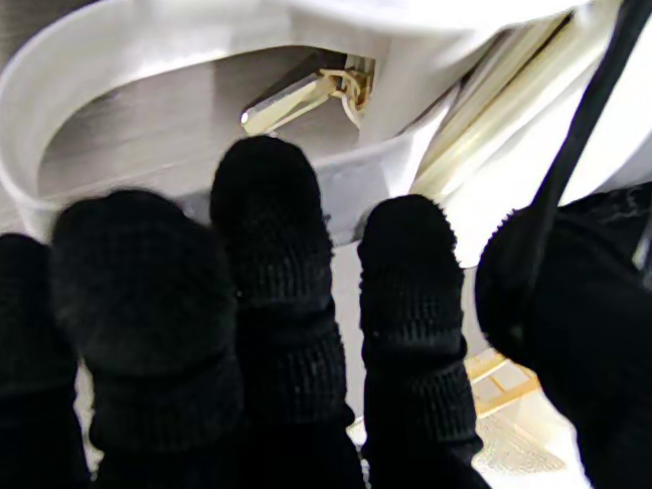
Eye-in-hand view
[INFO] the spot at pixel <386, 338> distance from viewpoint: 10.5 centimeters
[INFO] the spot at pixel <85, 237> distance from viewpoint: 5.9 centimeters
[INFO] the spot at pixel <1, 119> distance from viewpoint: 10.6 centimeters
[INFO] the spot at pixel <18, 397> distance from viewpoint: 8.0 centimeters
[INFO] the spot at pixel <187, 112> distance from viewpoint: 14.4 centimeters
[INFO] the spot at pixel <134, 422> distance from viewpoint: 6.6 centimeters
